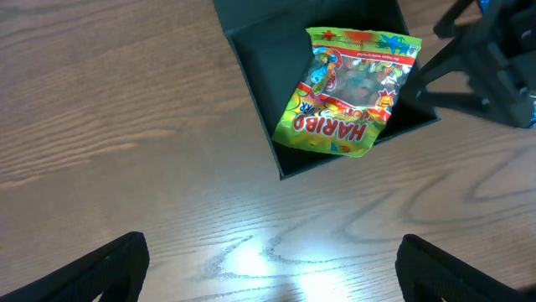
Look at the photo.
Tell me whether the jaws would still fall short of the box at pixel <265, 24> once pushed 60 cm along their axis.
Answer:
no
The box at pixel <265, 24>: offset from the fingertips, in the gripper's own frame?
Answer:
left by 0.6 cm, up by 6.5 cm, forward by 28.9 cm
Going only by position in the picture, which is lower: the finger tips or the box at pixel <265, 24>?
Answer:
the finger tips
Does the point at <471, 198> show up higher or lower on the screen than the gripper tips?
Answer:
higher
